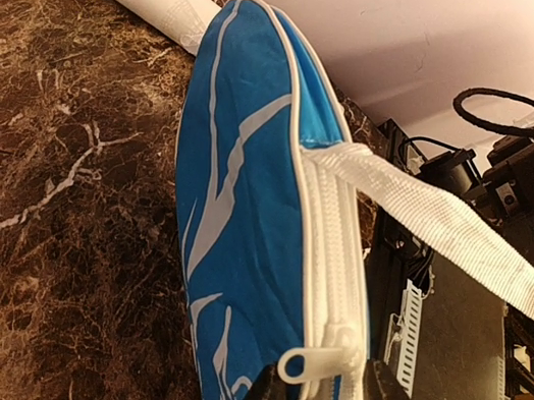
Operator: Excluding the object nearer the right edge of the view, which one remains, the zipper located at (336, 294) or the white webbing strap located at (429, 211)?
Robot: The zipper
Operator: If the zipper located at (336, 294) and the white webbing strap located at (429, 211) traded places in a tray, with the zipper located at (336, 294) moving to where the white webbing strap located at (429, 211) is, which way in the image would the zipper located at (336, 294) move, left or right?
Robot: Right
